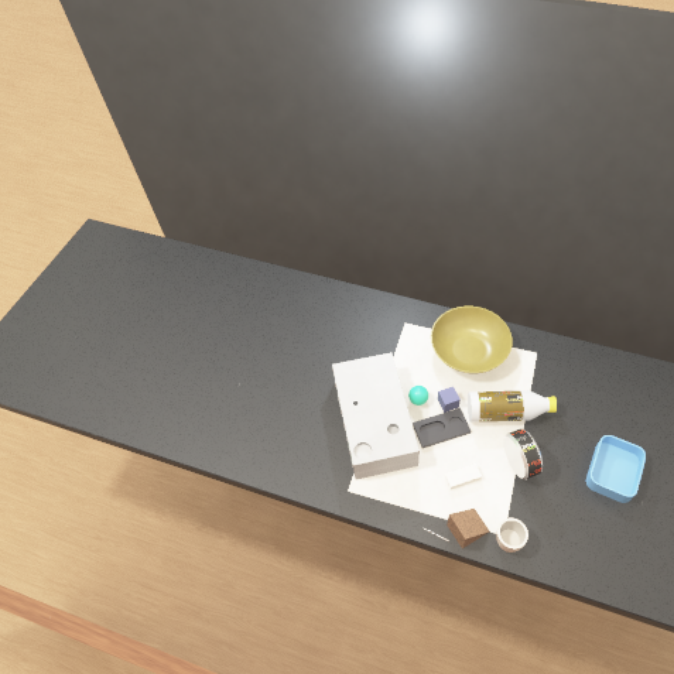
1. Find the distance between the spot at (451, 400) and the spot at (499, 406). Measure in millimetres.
About 92 mm.
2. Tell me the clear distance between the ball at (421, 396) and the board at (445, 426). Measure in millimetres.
About 28 mm.
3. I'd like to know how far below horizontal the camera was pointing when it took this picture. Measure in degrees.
About 55°.
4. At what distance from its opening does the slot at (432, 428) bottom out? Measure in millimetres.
About 7 mm.
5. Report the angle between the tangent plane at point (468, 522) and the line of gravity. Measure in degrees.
About 46°.
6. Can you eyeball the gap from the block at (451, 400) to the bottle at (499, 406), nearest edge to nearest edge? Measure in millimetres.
About 16 mm.
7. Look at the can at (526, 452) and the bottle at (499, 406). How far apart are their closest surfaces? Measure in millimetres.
About 33 mm.
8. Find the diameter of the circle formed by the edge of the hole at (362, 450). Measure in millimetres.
About 33 mm.
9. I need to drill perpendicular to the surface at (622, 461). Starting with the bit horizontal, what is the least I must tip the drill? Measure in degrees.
About 90°.
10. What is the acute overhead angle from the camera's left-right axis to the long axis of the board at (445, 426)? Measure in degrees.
About 16°.
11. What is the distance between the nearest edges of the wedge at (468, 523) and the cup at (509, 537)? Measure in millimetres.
About 15 mm.
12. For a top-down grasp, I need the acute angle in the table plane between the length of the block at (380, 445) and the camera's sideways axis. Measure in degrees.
About 80°.
